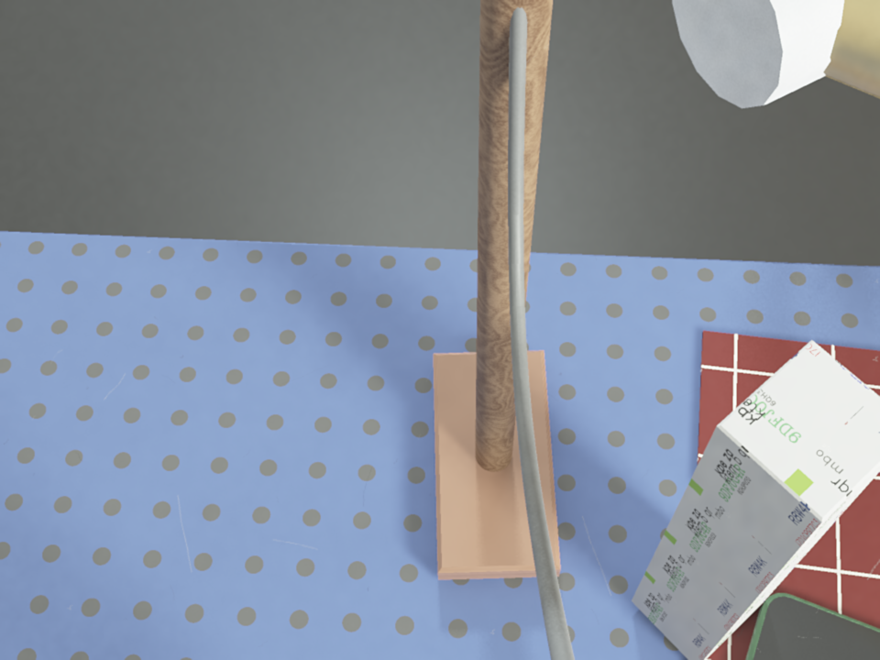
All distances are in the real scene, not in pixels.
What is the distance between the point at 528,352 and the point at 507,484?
71 millimetres

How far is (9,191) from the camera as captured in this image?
1.775 metres

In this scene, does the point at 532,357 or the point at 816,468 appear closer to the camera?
the point at 816,468

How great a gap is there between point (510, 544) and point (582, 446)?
0.068m

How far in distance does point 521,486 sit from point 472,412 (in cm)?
4.4

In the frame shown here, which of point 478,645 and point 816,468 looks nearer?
point 816,468

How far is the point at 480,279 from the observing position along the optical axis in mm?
377

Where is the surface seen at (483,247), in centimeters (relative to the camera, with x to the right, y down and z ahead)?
(1.4, -2.7, 35.7)

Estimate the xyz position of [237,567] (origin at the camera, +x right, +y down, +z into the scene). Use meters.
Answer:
(-0.095, 0.112, 0.518)

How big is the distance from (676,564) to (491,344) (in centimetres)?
11.3

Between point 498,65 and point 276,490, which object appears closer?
point 498,65

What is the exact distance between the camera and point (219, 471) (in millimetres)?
542

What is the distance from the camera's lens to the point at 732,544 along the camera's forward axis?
37.4 cm

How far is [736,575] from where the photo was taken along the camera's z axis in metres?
0.387

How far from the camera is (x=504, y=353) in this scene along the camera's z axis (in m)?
0.416

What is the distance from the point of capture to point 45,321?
1.920 feet

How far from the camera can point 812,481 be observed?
0.319 metres
